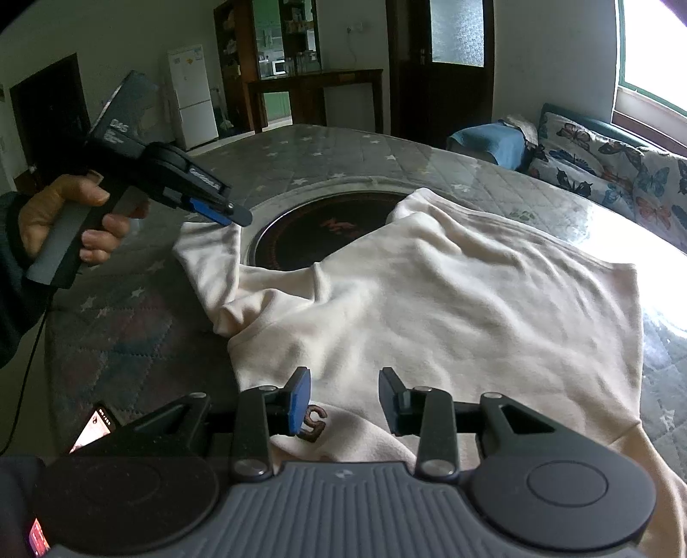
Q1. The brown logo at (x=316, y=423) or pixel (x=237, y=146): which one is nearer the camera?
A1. brown logo at (x=316, y=423)

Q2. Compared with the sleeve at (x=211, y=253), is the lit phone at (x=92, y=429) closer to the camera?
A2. Yes.

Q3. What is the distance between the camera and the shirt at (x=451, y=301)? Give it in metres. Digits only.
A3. 0.241

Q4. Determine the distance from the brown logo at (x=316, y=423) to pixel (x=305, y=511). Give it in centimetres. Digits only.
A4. 12.4

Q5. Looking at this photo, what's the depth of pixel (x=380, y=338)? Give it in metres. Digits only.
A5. 0.212

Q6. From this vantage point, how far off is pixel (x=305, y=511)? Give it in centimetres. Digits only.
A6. 4.3

